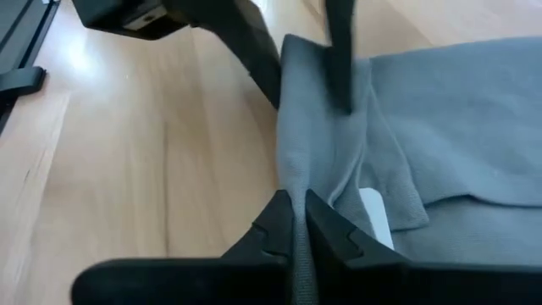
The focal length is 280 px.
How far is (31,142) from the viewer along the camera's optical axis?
0.176 meters

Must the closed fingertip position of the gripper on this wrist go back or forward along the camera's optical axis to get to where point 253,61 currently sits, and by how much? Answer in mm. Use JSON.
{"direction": "forward", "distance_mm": 24}

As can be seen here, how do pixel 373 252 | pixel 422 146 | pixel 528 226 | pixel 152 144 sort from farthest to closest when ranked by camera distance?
1. pixel 152 144
2. pixel 422 146
3. pixel 528 226
4. pixel 373 252

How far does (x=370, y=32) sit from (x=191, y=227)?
0.156 m

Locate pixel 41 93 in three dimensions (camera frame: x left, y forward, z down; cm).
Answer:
(17.5, 20.6, -4.6)

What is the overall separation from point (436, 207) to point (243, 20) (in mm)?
115

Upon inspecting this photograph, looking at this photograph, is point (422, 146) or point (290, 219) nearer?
point (290, 219)

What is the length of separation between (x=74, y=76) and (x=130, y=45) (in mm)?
49

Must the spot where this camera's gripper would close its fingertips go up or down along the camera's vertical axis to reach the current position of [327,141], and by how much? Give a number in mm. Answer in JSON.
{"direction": "up", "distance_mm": 24}

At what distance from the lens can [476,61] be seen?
0.465 ft

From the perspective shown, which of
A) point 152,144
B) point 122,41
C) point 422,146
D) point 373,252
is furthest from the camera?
point 122,41

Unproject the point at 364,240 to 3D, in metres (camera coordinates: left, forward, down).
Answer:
(-0.023, 0.067, 0.021)

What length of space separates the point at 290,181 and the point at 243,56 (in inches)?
2.63

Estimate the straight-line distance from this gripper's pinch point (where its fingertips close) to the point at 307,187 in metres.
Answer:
0.006

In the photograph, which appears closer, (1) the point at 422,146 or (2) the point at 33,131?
(1) the point at 422,146

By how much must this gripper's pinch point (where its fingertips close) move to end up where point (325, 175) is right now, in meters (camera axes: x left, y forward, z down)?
(-0.013, 0.011, -0.009)

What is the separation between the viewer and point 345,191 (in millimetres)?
116

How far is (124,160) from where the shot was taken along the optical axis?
0.152 metres

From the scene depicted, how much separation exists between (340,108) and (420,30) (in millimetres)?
80

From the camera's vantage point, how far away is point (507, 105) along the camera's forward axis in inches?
5.02

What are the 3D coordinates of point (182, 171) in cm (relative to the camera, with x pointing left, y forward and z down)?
(4.6, 13.9, 0.9)

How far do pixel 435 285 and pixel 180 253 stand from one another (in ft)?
0.338

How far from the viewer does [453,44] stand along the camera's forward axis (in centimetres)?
15.1

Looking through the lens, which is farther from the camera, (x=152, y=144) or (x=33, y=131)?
(x=33, y=131)

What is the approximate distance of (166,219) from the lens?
12.6 cm

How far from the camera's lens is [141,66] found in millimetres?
201

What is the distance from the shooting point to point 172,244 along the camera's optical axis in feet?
0.389
